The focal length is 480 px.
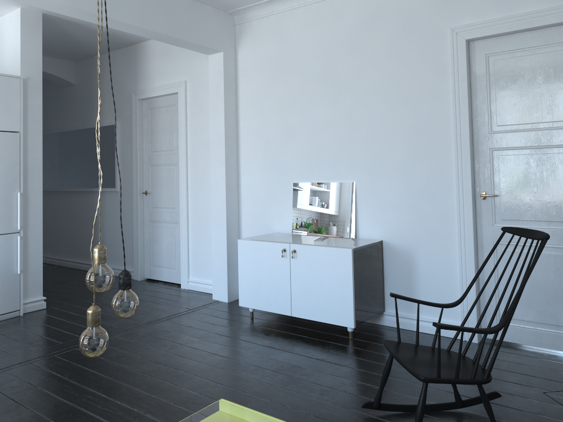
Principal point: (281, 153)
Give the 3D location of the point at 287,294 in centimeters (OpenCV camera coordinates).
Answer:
(5, 121, 414)

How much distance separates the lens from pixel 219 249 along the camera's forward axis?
16.9 feet

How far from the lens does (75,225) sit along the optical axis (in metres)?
7.24

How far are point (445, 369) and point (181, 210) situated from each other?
157 inches

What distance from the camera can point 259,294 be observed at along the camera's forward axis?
14.2 feet

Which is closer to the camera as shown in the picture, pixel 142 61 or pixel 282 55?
pixel 282 55

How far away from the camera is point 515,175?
364 centimetres

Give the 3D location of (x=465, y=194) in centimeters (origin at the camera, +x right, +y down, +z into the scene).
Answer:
(144, 32, 378)

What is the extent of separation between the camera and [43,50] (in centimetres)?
662

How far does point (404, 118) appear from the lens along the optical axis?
413cm

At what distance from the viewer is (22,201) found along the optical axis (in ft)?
15.8

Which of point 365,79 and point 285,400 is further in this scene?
point 365,79

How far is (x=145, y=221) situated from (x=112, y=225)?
650 mm

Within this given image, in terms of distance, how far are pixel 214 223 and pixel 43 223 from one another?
13.4ft

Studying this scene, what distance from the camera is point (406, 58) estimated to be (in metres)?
4.13

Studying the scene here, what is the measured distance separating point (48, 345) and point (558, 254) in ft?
13.0

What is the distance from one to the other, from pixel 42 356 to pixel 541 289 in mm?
3728

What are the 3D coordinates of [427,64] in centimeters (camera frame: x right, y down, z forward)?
(121, -74, 402)

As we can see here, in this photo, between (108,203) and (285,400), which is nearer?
(285,400)

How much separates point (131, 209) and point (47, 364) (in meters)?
3.03

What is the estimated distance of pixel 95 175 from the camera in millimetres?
6903

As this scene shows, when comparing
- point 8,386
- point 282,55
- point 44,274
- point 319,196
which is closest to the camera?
point 8,386

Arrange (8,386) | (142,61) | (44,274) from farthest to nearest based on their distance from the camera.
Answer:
(44,274), (142,61), (8,386)
